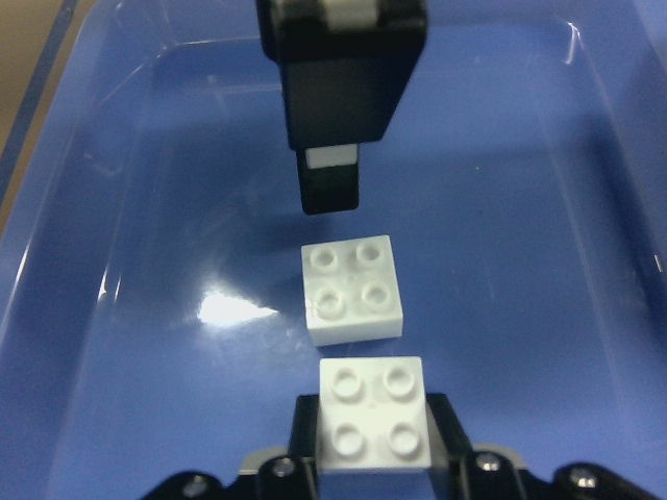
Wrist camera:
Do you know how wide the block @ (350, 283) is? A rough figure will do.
3cm
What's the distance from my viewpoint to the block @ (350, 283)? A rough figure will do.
17cm
